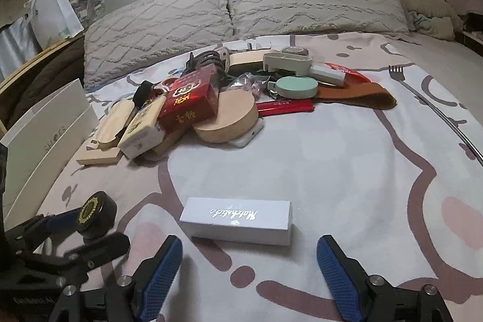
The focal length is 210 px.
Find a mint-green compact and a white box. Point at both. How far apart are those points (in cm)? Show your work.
Mint-green compact: pixel (287, 86), depth ~ 21.2 cm
White box: pixel (257, 221), depth ~ 10.9 cm
Gap across the image ~ 13.3 cm
Depth gap = 21.2 - 10.9 = 10.3 cm
Straight-line distance = sqrt(gap across the image**2 + depth gap**2) = sqrt(13.3**2 + 10.3**2) = 16.8 cm
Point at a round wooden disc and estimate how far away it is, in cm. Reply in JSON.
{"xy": [236, 117], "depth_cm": 18.1}
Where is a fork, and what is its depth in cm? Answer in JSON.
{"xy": [394, 70], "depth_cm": 23.8}
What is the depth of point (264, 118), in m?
0.212
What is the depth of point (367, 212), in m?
0.118
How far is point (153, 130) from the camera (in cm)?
17.9
